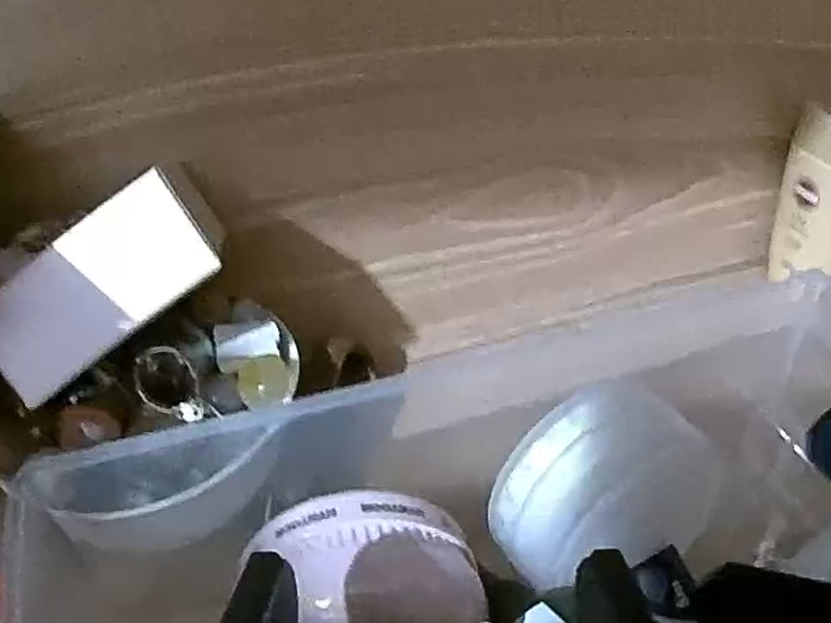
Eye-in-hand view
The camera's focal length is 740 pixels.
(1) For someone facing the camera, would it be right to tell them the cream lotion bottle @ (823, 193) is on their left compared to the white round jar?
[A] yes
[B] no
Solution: [A] yes
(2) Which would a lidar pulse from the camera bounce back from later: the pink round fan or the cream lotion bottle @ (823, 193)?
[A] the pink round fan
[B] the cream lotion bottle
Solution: [B] the cream lotion bottle
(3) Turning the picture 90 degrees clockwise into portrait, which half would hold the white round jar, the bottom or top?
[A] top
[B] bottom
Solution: [B] bottom
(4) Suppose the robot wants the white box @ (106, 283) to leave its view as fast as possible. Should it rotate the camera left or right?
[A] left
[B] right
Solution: [B] right
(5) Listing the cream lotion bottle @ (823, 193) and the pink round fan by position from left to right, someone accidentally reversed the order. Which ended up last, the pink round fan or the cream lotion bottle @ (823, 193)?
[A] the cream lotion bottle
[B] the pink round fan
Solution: [B] the pink round fan
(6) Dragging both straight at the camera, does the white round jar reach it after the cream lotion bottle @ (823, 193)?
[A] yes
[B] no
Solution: [B] no
